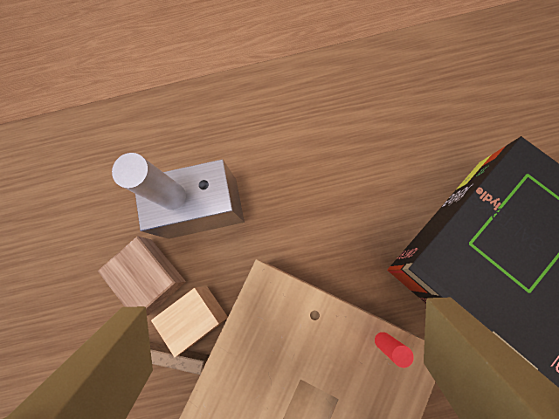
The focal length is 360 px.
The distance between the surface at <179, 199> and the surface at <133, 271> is 7.4 cm.
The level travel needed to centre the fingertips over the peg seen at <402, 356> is 5.6 cm.
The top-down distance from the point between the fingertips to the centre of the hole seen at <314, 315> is 1.4 cm.
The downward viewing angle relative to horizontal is 79 degrees.
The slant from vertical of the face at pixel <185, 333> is 90 degrees.
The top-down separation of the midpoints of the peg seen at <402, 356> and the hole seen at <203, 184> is 15.2 cm.
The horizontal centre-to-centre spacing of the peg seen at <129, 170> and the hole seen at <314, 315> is 12.4 cm.
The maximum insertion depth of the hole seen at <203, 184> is 1.4 cm.
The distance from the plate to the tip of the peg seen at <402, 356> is 4.1 cm.
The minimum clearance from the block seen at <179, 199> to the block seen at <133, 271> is 1.1 cm.
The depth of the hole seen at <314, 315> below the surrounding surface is 0.5 cm.
